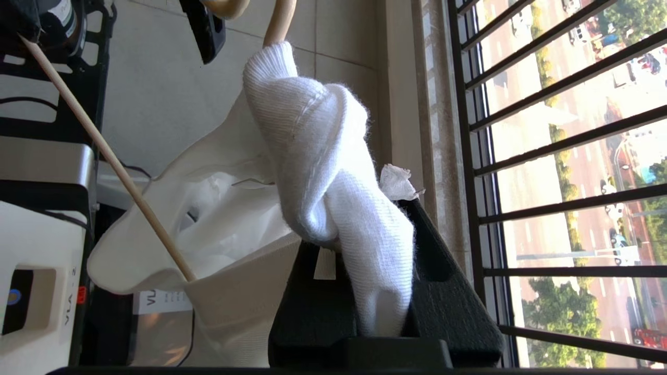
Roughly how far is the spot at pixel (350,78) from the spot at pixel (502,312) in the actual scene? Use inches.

About 35.5 inches.

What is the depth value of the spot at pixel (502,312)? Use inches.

About 31.9 inches.

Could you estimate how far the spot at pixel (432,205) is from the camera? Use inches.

About 34.5 inches.

